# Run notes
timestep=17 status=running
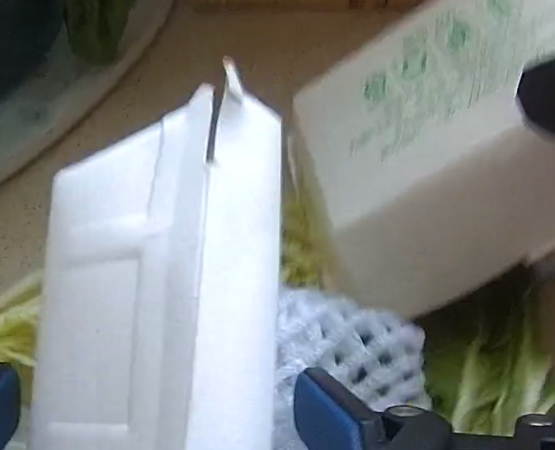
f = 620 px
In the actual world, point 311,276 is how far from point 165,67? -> 16.1 centimetres
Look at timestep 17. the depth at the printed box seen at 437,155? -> 18.3 centimetres
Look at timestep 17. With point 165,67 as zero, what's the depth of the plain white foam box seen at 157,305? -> -21.0 centimetres
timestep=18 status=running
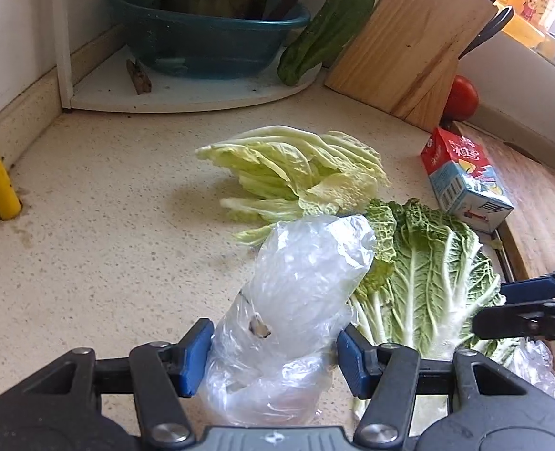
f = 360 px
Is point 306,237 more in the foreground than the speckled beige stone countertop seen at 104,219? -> yep
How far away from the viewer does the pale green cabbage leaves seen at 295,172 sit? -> 25.4 centimetres
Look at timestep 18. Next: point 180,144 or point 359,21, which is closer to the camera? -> point 180,144
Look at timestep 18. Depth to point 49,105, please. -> 25.6 centimetres
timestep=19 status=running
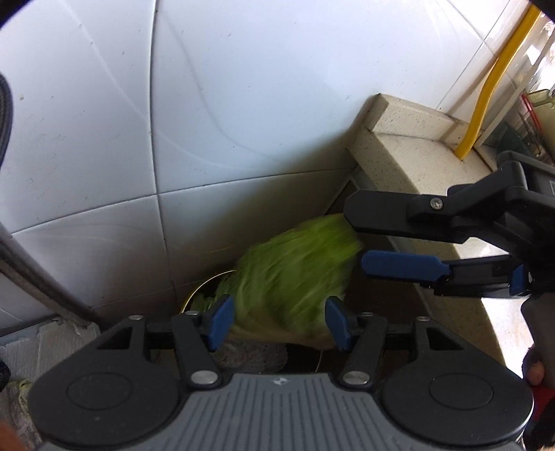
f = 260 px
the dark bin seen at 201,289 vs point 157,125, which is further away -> the dark bin seen at 201,289
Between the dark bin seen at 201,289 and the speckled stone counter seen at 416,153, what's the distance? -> 34.2 centimetres
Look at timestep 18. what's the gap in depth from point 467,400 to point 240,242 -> 16.1 centimetres
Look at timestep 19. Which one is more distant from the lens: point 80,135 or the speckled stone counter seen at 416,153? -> the speckled stone counter seen at 416,153
